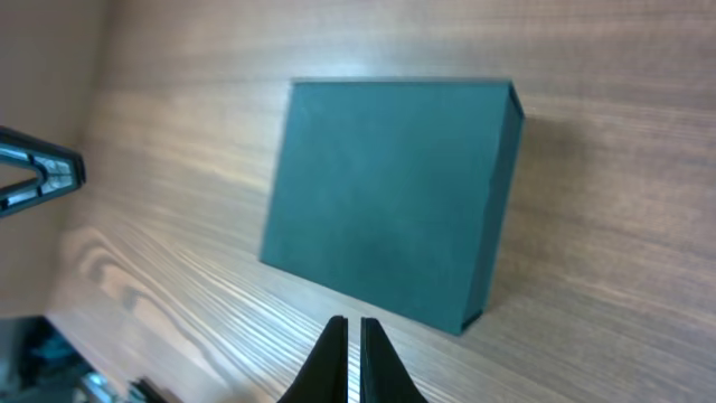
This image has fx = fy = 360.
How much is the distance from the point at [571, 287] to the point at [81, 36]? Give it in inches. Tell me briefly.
approx 38 in
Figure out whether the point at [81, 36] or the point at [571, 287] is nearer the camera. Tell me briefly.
The point at [571, 287].
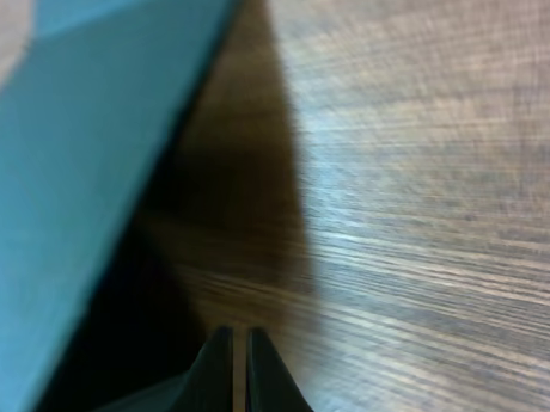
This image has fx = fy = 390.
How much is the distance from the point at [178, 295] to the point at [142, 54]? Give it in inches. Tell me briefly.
approx 4 in
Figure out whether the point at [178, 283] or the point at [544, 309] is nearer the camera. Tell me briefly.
The point at [544, 309].
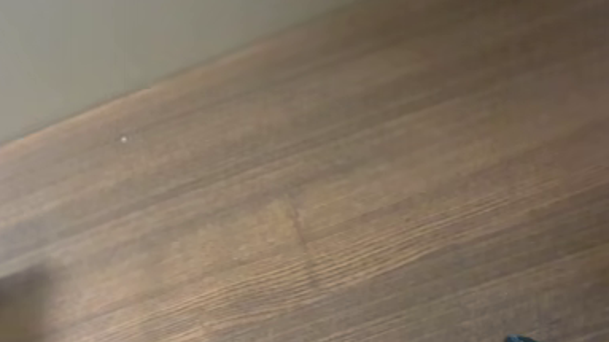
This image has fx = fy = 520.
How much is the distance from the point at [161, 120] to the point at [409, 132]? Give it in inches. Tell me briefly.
approx 10 in
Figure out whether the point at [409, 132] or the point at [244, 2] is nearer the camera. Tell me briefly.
The point at [409, 132].
